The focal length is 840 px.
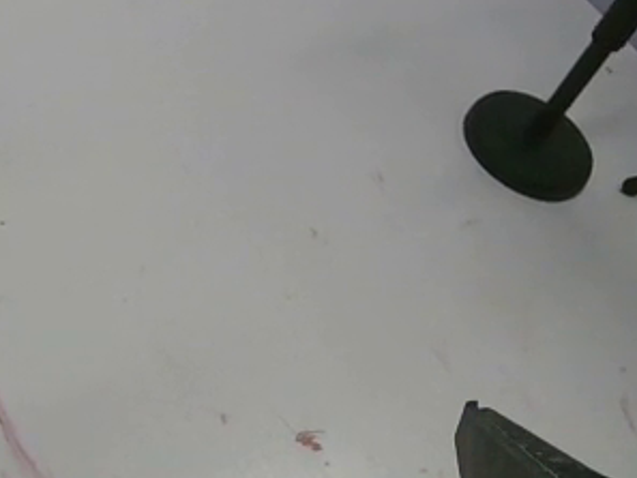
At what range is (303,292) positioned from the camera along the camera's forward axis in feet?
1.729

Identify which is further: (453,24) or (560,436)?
(453,24)

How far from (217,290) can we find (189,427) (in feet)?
0.313

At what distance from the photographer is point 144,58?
2.010 feet

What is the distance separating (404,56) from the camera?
28.61 inches

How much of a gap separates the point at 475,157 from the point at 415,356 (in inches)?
8.26

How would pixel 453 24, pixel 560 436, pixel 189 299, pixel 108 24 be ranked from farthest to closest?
pixel 453 24 → pixel 108 24 → pixel 560 436 → pixel 189 299

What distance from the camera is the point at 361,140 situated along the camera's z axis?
639mm

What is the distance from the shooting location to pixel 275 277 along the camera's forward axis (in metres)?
0.527

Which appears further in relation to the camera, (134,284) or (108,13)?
(108,13)

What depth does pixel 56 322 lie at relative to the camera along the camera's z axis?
451 mm

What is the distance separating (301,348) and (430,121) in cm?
26.3

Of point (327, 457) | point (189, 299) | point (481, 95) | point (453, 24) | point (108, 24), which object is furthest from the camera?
point (453, 24)

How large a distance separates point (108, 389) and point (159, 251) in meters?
0.102

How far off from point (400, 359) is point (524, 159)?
9.20 inches

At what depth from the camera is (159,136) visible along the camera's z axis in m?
0.568

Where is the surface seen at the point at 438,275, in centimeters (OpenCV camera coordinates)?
(8.1, 2.6, 57.9)

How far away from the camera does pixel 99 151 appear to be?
54.0cm

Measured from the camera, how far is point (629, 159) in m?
0.749

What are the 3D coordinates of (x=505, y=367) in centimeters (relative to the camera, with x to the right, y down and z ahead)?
(12.0, 8.4, 54.8)

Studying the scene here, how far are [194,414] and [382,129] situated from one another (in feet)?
0.979

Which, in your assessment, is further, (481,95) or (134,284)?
(481,95)

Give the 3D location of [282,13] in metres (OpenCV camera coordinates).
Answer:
(-0.031, -0.182, 0.706)
